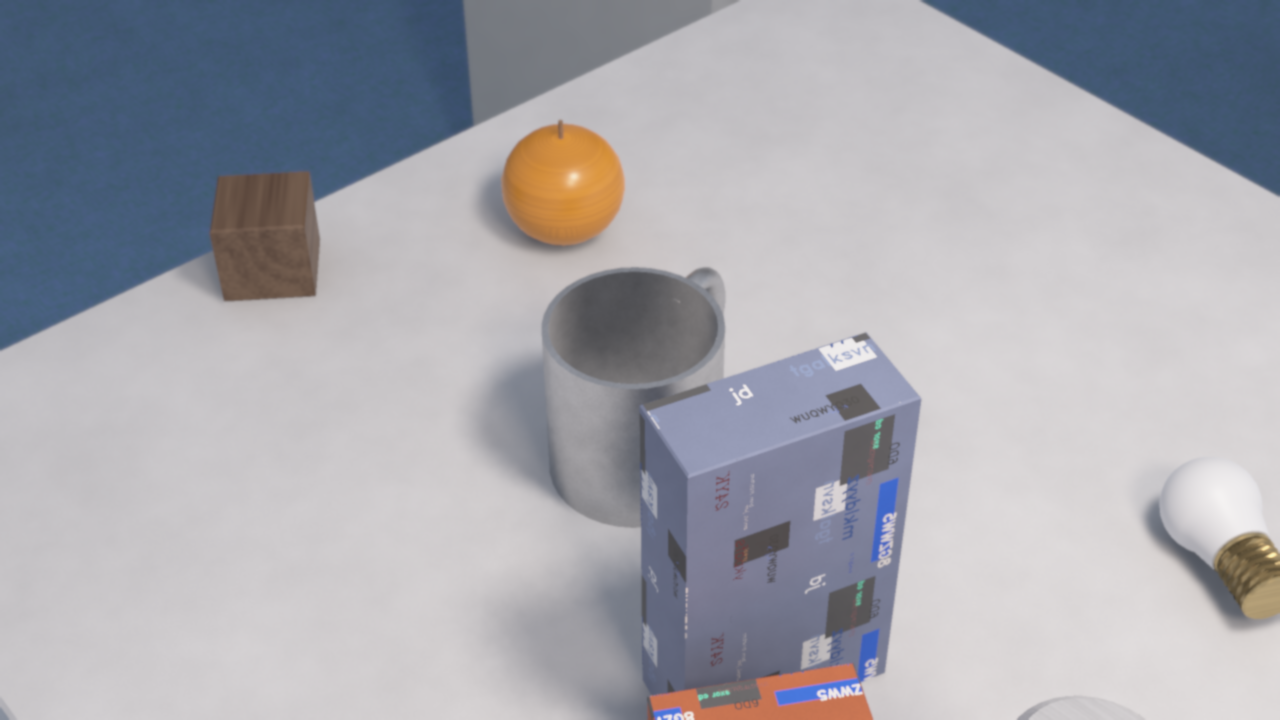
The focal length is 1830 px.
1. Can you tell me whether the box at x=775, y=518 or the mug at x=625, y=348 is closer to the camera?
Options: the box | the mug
the box
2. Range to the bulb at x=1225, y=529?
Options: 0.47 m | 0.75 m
0.75 m
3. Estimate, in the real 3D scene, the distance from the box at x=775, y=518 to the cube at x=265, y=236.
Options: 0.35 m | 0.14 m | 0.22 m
0.35 m
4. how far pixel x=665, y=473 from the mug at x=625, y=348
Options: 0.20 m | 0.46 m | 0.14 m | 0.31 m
0.20 m
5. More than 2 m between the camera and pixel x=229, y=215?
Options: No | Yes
No
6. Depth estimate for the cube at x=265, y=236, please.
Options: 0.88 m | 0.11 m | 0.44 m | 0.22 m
0.88 m
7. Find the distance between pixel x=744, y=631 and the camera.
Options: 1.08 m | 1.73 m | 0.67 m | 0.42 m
0.67 m
